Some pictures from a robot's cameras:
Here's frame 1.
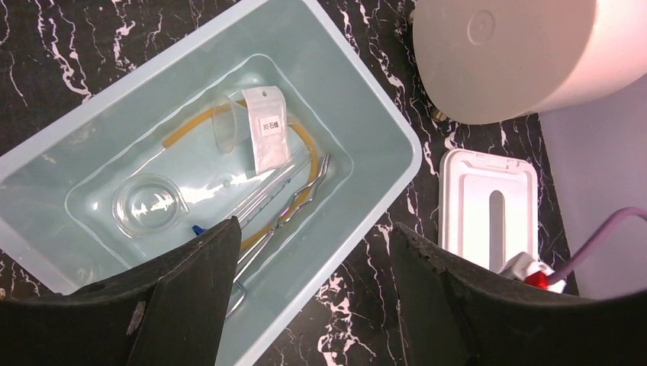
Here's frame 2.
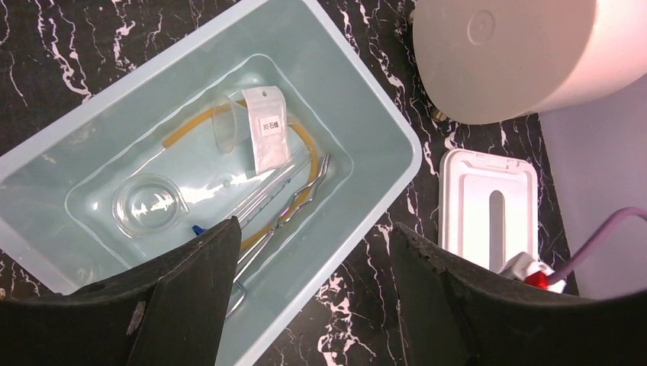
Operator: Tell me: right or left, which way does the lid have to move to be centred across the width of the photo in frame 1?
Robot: Left.
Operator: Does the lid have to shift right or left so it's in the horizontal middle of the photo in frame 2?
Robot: Left.
